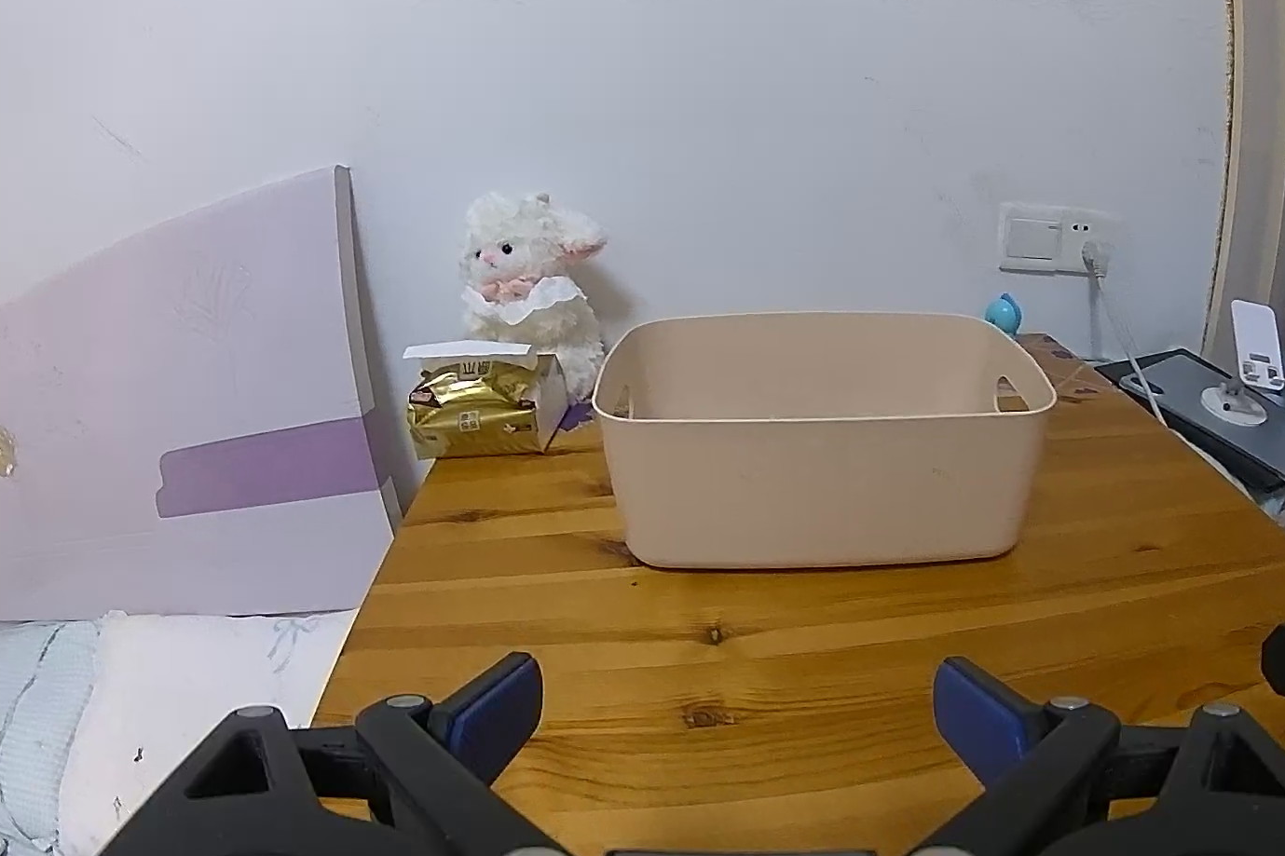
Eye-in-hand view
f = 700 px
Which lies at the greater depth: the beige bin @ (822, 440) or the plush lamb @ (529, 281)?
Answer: the plush lamb
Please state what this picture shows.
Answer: The picture shows a beige plastic bin on a wooden table, with a white plush toy and a gold package behind it to the left and gripper jaws in the foreground.
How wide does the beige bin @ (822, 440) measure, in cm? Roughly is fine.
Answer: 27 cm
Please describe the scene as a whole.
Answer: The scene is an indoor space with a wooden table set against a pale wall that has a switch and an outlet with a plug in it. A beige bin, a shiny gold package and a fluffy white plush toy are on or near the table, while a pale purple panel leans against the wall at the left. Black gripper parts with blue pads extend into the view from the bottom.
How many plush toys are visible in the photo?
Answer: There is one plush toy visible.
